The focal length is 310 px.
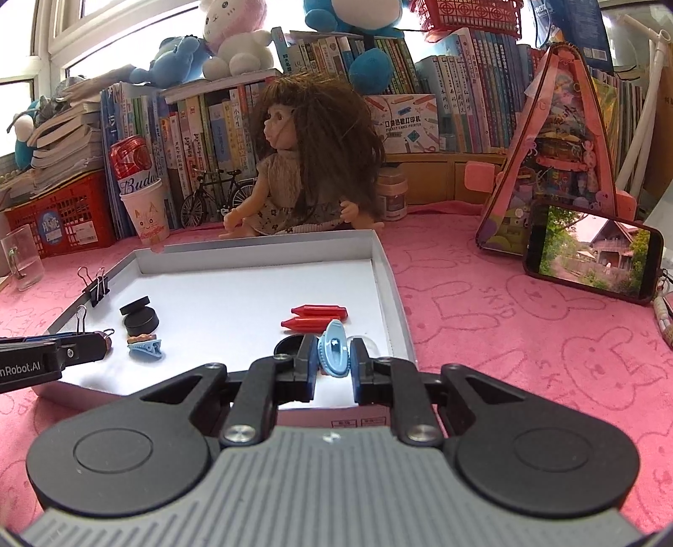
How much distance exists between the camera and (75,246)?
0.493 metres

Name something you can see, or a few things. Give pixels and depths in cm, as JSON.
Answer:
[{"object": "phone", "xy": [589, 257], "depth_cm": 23.8}]

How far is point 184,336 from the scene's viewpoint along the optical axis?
0.238 metres

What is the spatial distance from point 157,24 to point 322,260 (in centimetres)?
74.4

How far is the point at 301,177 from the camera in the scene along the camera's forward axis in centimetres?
39.5

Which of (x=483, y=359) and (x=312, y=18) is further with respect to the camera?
(x=312, y=18)

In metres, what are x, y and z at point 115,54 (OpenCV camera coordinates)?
(-0.573, -0.560, 0.526)

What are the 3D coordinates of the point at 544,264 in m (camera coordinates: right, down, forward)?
(0.216, -0.004, 0.269)

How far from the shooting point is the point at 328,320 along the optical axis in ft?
0.767

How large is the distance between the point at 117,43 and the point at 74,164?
1.389 ft

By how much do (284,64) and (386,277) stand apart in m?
0.410

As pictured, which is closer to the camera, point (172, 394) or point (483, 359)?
point (172, 394)

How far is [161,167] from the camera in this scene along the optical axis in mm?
478

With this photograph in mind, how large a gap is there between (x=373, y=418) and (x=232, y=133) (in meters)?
0.503

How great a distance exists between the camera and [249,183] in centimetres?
49.9

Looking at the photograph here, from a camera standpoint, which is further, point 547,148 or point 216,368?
point 547,148

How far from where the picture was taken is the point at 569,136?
240 millimetres

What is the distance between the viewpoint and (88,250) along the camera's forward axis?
1.595 feet
